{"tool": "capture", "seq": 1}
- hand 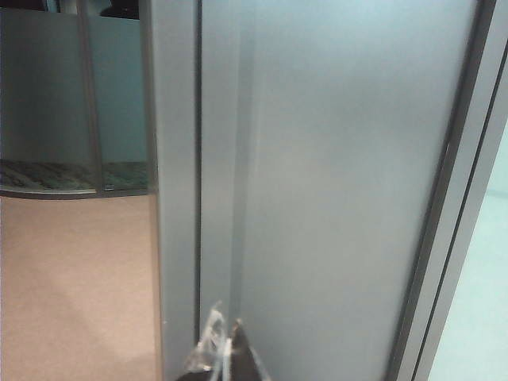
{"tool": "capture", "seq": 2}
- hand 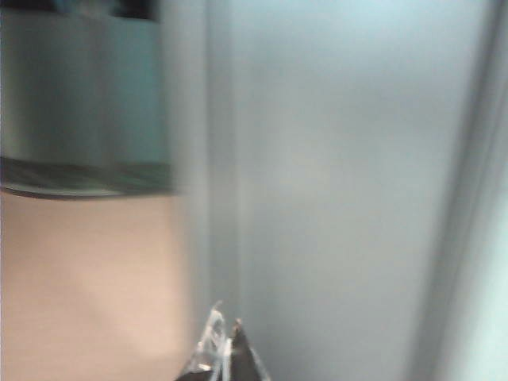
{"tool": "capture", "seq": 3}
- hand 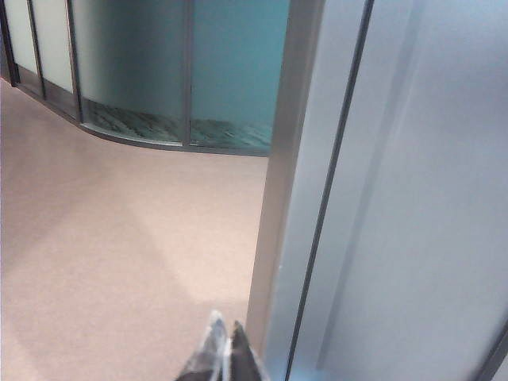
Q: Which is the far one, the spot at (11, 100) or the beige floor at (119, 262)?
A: The spot at (11, 100)
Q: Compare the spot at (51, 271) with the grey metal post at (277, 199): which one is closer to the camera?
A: The grey metal post at (277, 199)
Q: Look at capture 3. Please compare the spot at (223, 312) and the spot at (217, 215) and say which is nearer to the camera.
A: The spot at (223, 312)
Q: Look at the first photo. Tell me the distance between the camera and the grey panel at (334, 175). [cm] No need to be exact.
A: 29 cm
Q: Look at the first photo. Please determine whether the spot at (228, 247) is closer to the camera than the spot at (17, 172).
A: Yes
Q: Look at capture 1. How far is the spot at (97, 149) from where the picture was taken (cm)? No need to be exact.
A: 235 cm
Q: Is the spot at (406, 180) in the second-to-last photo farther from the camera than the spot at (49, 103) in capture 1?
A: No
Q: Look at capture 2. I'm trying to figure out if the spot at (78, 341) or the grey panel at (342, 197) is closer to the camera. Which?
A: The grey panel at (342, 197)
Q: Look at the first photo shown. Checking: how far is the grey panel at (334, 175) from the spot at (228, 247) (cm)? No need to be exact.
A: 10 cm
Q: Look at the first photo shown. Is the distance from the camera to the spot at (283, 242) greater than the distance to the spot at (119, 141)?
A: No
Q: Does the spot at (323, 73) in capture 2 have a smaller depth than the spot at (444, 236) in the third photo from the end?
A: Yes
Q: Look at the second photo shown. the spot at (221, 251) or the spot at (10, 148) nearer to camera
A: The spot at (221, 251)
